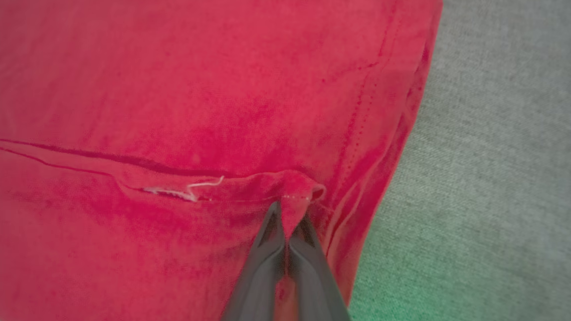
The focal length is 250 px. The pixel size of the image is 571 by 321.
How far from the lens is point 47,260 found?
10.2 cm

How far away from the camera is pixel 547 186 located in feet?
0.33

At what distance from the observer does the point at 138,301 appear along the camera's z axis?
0.10 meters

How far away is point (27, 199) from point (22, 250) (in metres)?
0.02

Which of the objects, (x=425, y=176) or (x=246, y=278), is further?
(x=425, y=176)

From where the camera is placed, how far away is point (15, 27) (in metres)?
0.13

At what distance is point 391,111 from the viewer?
0.349 ft

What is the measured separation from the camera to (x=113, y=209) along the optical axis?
0.10 meters

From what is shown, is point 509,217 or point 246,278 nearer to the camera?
point 246,278

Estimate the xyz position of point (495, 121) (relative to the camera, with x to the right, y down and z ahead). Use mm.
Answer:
(92, -17, 106)

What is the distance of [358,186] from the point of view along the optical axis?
10.0cm

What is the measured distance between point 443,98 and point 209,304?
13.2 cm

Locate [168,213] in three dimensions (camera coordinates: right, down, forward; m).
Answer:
(-0.049, 0.022, 0.102)

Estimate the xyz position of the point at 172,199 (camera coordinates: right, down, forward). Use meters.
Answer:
(-0.048, 0.016, 0.102)

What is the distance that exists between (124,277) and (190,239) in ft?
0.11

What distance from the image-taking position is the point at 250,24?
12.1 cm

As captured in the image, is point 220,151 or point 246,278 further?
point 220,151

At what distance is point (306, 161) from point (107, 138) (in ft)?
0.30

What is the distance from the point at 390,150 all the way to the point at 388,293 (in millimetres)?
56

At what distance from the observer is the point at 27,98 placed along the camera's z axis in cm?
12.0

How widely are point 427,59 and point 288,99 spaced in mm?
67
